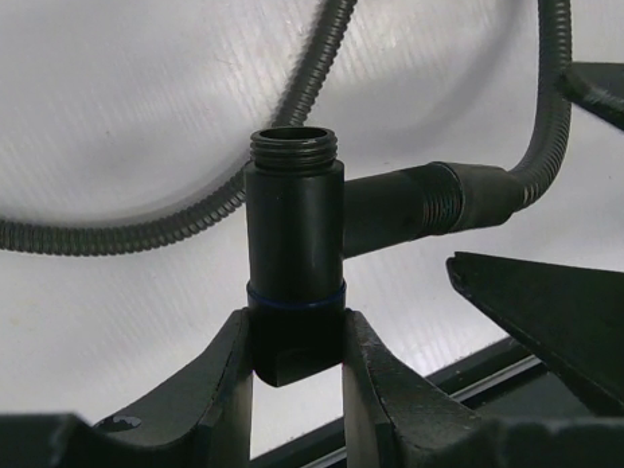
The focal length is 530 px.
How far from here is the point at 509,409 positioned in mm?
336

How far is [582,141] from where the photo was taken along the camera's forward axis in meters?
0.30

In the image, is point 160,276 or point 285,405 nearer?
point 160,276

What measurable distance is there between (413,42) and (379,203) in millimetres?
154

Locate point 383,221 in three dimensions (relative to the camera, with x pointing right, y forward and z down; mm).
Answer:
(18, 135, -3)

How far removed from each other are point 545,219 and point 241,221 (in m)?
0.17

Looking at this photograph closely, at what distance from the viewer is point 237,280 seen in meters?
0.27

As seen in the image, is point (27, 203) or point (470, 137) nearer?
point (27, 203)

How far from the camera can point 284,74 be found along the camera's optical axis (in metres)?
0.25

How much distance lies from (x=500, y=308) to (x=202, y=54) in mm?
167

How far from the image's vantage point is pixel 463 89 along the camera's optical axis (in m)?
0.27

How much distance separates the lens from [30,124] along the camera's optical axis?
0.23m

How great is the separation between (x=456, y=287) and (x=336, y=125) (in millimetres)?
118

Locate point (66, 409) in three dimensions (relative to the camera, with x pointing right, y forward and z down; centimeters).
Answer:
(-12.8, 26.7, 9.1)

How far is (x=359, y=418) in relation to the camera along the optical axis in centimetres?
9.1

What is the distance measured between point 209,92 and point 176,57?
20 mm

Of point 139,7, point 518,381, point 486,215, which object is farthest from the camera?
point 518,381

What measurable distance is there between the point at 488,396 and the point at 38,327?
0.871ft

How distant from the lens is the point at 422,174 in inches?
5.80

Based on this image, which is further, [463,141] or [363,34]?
[463,141]

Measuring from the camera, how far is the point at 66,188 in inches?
9.42

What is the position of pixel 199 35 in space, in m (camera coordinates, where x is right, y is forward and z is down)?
(-0.049, 0.235, -0.087)

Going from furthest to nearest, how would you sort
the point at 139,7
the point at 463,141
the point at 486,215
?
the point at 463,141
the point at 139,7
the point at 486,215
